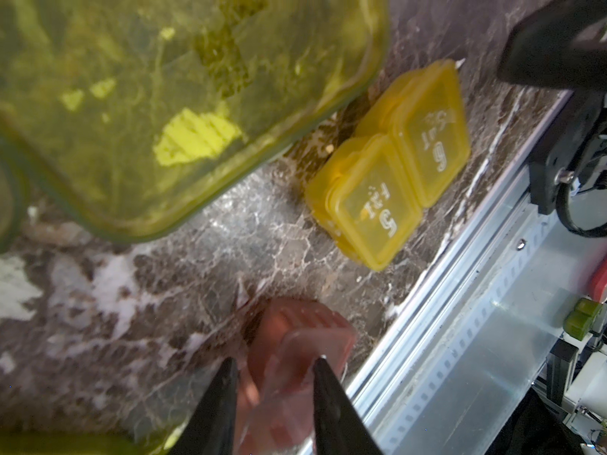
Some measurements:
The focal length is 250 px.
How far away from the viewer does the point at 204,430 sit?
Answer: The depth is 5.9 cm.
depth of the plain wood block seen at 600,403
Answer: There isn't a plain wood block in this view.
